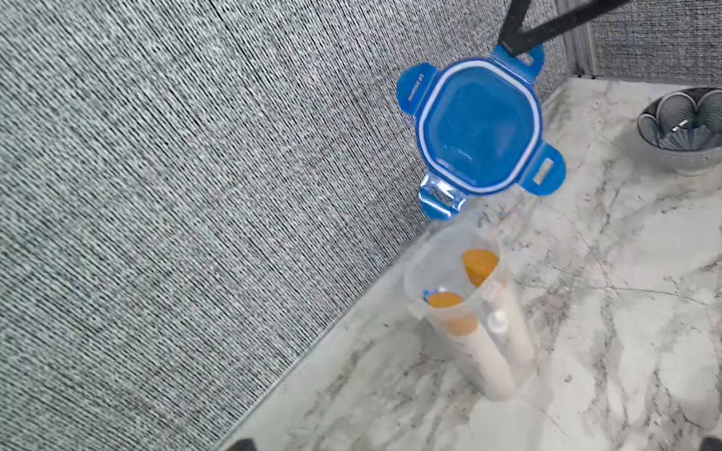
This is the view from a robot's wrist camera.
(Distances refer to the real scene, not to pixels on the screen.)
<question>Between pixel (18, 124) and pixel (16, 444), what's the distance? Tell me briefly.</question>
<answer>About 267 mm.</answer>
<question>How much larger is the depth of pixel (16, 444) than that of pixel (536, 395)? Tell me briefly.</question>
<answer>About 126 mm.</answer>
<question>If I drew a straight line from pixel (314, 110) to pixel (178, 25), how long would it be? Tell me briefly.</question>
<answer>Somewhere around 143 mm.</answer>
